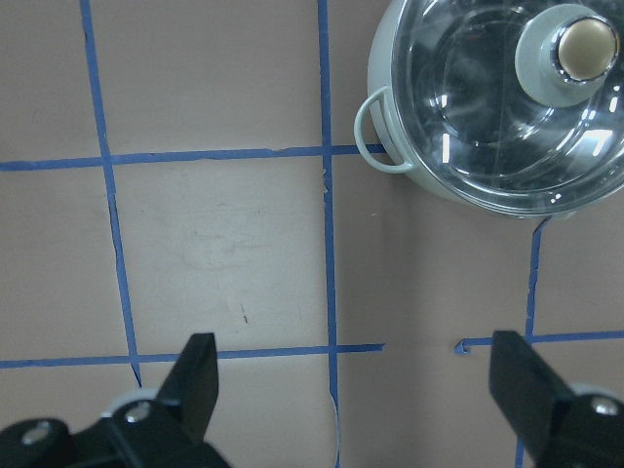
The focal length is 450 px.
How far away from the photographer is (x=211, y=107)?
0.463m

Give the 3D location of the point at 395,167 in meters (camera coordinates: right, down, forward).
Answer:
(0.066, -0.056, 0.368)

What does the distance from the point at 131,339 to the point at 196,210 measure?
168mm

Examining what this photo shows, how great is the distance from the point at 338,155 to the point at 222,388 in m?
0.298

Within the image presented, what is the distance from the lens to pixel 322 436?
0.540 m

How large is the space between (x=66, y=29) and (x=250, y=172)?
8.81 inches

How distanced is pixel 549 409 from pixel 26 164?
1.696ft

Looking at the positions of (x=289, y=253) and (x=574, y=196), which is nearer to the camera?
(x=574, y=196)

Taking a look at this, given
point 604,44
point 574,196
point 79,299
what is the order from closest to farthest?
point 604,44, point 574,196, point 79,299

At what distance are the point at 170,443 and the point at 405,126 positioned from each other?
30.9 cm

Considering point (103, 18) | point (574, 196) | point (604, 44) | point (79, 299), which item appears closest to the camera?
point (604, 44)

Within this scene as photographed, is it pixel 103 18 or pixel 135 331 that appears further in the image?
pixel 135 331

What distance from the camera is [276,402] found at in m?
0.531

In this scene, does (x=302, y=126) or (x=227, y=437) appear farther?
(x=227, y=437)

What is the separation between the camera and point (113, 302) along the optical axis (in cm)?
50.2

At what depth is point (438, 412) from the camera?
0.541 meters

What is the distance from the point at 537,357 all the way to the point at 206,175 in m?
0.408

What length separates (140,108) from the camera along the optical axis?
1.509 ft

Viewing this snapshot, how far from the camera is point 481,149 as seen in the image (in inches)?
15.59

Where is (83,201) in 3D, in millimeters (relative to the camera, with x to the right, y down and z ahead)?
(-244, -36, 478)

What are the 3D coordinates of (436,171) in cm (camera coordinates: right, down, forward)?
(9.5, -5.0, 35.1)

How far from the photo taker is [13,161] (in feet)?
1.525

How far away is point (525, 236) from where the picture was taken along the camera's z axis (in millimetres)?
512
